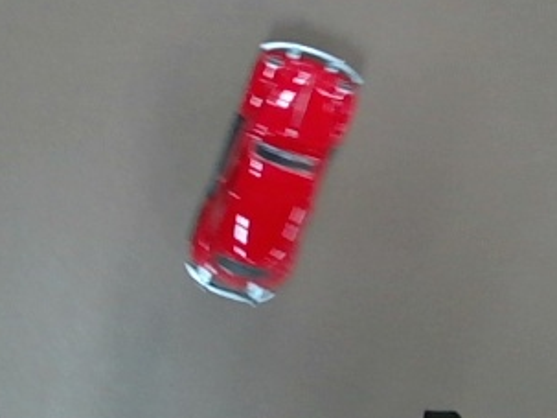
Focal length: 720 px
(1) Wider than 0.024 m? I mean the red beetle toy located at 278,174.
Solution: yes
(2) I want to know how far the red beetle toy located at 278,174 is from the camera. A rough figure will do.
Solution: about 29 cm
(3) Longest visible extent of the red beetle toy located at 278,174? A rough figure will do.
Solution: about 11 cm
